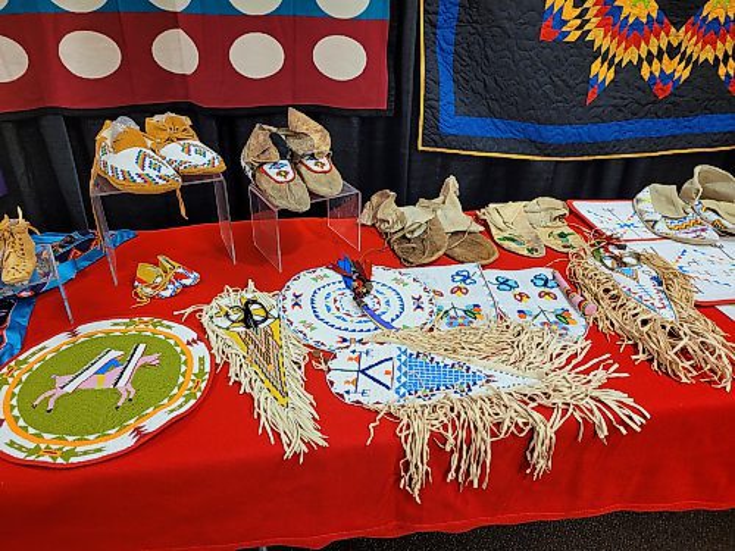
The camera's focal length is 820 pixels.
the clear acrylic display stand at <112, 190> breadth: 0.25 meters
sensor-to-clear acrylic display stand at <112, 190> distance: 1.53 meters
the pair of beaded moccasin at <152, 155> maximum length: 0.24 meters
